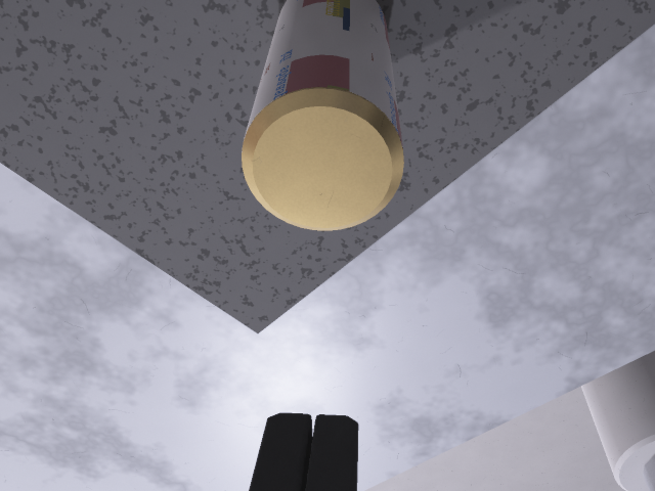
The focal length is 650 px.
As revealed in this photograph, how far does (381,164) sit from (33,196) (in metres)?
0.26

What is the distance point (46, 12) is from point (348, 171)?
0.20 metres

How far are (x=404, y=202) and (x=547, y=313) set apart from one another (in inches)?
5.29

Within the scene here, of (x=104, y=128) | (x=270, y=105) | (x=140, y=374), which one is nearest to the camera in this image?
(x=270, y=105)

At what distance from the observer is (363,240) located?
0.39 m

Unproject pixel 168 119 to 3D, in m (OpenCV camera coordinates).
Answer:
(-0.084, -0.067, 0.348)

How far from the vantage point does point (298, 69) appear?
0.698 ft

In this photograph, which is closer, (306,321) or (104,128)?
(104,128)

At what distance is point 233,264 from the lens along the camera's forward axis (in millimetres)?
406

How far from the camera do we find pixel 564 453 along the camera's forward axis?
163.2 cm

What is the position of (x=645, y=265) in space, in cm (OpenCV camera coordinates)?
(20.1, 1.3, 40.0)

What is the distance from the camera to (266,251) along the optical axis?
39.9 centimetres

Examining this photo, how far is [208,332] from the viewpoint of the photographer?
445 millimetres

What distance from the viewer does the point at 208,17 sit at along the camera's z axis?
0.32 meters

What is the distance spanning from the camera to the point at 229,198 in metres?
0.38

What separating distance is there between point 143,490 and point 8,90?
1.178ft

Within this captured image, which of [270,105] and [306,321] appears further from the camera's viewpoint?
[306,321]
